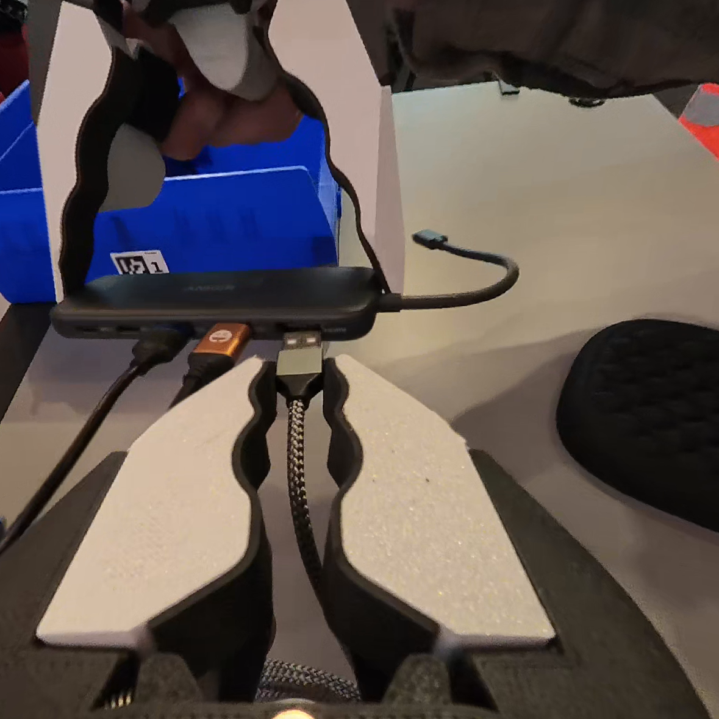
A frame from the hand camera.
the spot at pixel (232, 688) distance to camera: 20.1 centimeters.
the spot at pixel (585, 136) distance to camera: 53.6 centimeters.
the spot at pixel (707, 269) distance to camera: 39.2 centimeters.
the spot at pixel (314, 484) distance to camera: 27.4 centimeters.
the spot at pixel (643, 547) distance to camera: 25.2 centimeters.
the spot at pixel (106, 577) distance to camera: 6.3 centimeters.
